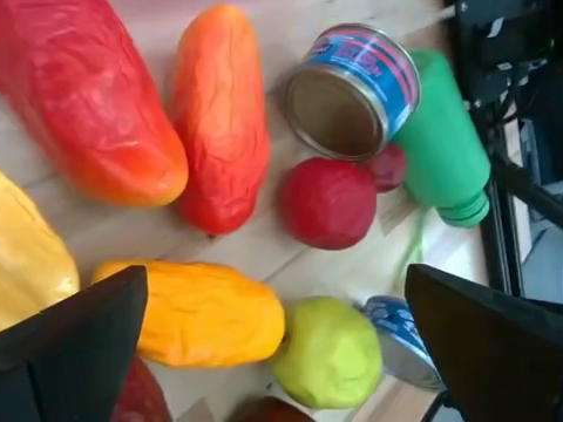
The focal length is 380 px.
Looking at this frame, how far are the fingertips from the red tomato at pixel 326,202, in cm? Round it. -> The gap between the jaw tips and the red tomato at pixel 326,202 is about 14 centimetres.
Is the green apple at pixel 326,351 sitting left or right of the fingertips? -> To bring the tool in line with the green apple at pixel 326,351, nudge it right.
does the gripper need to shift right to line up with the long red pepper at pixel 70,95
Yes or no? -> No
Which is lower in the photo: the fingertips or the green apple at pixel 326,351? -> In the photo, the green apple at pixel 326,351 appears lower than the fingertips.
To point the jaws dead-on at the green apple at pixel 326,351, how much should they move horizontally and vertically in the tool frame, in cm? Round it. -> The in-plane displacement from the gripper axis to the green apple at pixel 326,351 amounts to 4 centimetres right and 10 centimetres down.
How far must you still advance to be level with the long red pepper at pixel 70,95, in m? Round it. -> The forward distance from the fingertips along the tool axis to the long red pepper at pixel 70,95 is 0.06 metres.
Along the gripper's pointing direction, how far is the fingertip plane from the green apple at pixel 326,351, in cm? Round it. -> Only counting the approach direction, the green apple at pixel 326,351 is forward of the fingertip plane by 9 centimetres.
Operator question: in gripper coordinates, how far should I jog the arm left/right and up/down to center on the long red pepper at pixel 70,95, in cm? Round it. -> To center the long red pepper at pixel 70,95 on the tool axis, the gripper moves 8 centimetres left and 5 centimetres up.
